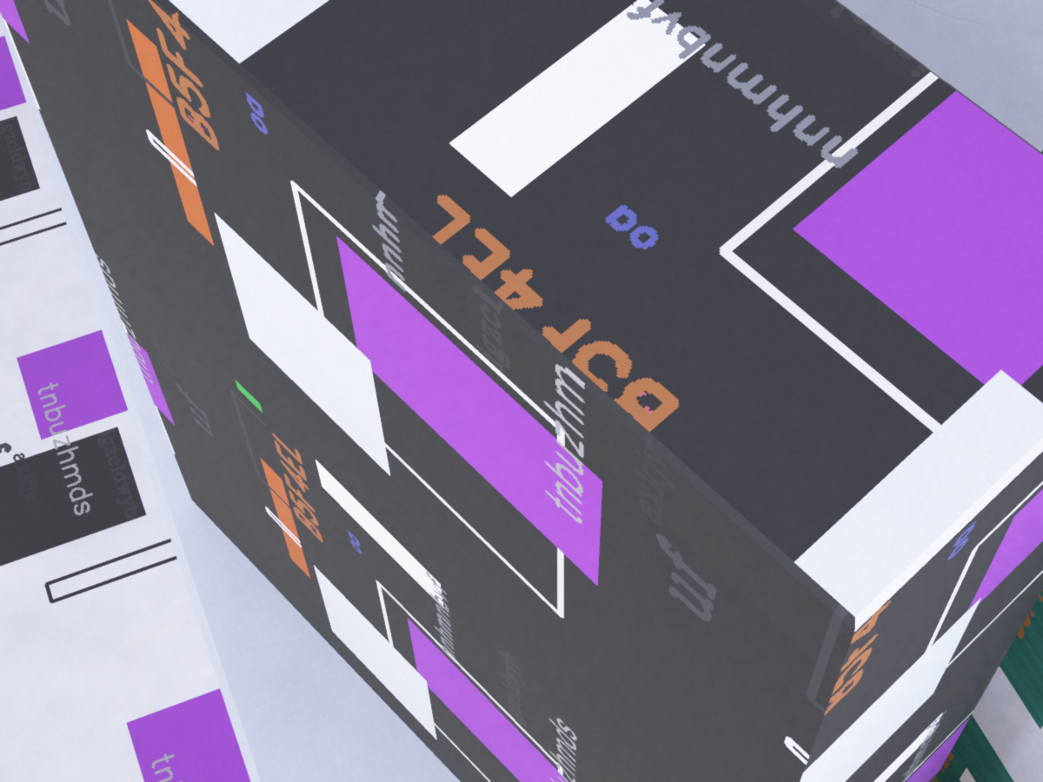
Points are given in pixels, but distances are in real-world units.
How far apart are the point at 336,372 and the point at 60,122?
0.07m

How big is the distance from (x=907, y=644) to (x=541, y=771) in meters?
0.12

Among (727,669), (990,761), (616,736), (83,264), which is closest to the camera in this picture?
(727,669)

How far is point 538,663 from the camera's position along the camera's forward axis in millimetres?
275

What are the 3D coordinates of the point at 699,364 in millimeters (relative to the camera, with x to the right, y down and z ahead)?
(18, -3, 191)

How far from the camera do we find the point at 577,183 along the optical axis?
202 millimetres

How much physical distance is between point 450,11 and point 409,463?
0.07 metres

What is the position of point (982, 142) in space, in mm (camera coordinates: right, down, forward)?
(50, -27, 204)

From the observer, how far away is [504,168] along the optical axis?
0.20 metres

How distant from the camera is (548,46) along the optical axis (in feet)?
0.69

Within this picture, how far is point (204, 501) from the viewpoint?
0.41 meters

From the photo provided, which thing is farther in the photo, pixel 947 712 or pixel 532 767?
pixel 532 767

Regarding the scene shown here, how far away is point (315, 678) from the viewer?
1.300 feet

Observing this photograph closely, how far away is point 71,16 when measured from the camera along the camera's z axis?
24.7 centimetres

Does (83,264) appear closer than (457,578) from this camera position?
No

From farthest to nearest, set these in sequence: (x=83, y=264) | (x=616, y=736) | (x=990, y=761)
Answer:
(x=83, y=264) > (x=990, y=761) > (x=616, y=736)

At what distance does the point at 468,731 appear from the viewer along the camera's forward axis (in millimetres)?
345

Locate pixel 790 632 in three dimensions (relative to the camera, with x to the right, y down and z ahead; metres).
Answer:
(0.027, 0.024, 0.190)

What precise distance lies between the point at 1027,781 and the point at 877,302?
0.471 ft

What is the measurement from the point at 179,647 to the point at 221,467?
0.98 metres

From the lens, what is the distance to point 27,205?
4.933 ft

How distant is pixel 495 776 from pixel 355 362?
0.13m
